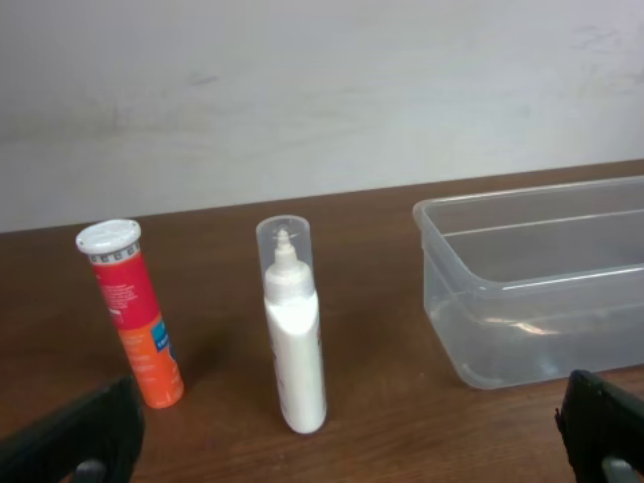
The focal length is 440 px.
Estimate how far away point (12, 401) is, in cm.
32.5
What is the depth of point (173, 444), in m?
0.29
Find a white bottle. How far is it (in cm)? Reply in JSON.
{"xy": [290, 287], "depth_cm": 23.9}
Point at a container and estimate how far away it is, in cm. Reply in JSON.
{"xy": [597, 275], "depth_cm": 26.6}
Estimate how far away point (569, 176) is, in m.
0.68
